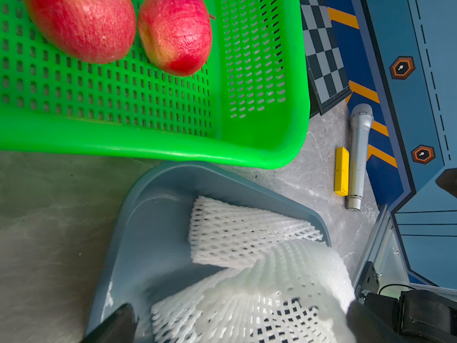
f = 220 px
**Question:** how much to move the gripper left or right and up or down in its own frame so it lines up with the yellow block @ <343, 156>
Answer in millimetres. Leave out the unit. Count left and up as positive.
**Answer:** -206, -52

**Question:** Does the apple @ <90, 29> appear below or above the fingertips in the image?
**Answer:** above

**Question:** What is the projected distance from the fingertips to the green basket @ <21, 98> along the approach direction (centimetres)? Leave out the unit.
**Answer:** 9.3

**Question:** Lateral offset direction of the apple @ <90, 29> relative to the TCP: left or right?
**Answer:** left

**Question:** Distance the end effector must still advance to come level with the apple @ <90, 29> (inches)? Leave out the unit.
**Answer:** 4.0

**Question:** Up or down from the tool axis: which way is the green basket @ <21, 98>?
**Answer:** up

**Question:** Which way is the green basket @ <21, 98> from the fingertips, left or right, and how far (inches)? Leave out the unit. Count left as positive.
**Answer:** +5.8

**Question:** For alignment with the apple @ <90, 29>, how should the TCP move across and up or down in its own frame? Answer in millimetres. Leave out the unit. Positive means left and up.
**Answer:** +95, +112

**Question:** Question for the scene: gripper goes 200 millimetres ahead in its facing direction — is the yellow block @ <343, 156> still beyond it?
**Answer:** yep

